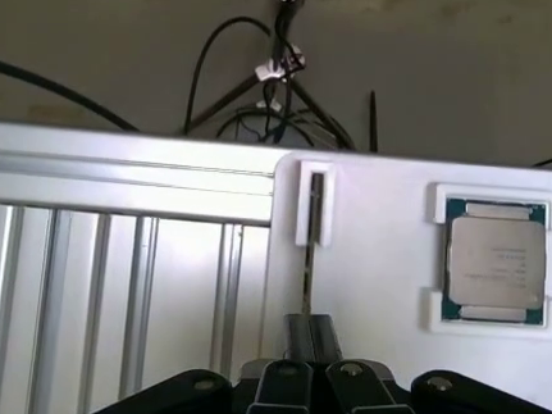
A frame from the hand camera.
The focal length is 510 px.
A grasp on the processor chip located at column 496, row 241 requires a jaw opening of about 43 mm.
